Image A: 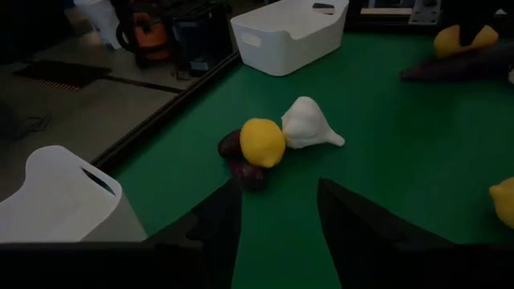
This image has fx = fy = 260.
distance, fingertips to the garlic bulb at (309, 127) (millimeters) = 188
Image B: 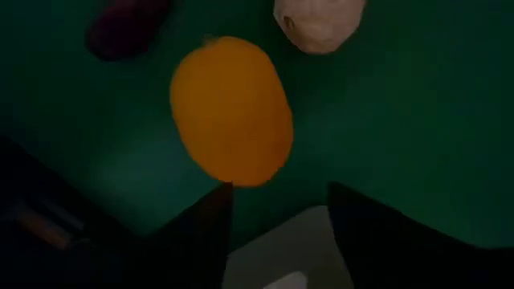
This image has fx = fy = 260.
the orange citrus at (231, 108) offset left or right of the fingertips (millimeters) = 22 left
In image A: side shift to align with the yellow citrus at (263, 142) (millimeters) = 6 left
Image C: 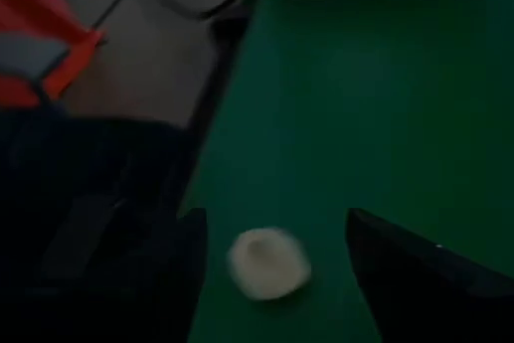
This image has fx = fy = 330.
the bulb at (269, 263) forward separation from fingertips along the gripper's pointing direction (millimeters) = 25
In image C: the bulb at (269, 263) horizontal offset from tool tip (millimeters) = 2 left
